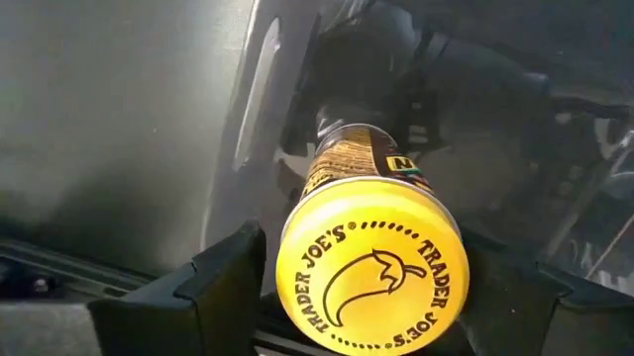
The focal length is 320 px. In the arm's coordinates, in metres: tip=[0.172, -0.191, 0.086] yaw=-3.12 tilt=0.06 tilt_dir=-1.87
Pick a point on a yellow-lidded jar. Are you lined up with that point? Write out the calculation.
Yellow-lidded jar: at (371, 272)
Going straight down, the gripper lands at: (349, 237)
Error right in the image ≈ 0.002 m
Error up in the image ≈ 0.006 m, ignoring height (the point only appears below the landing spot because of the viewpoint)
Image right, in the arm's axes = (cos(yaw), sin(yaw)) = (cos(-3.12), sin(-3.12)) = (-1.000, -0.022)
Image up, in the arm's axes = (-sin(yaw), cos(yaw)) = (0.022, -1.000)
Move = error right * image right + error up * image up = 0.002 * (-1.000, -0.022) + 0.006 * (0.022, -1.000) = (-0.002, -0.006) m
Target = tip + move = (0.172, -0.191) + (-0.002, -0.006) = (0.170, -0.197) m
Length of the move = sqrt((-0.002)^2 + (-0.006)^2) = 0.006 m
Lined up (within 0.02 m)? 0.006 < 0.02, so yes
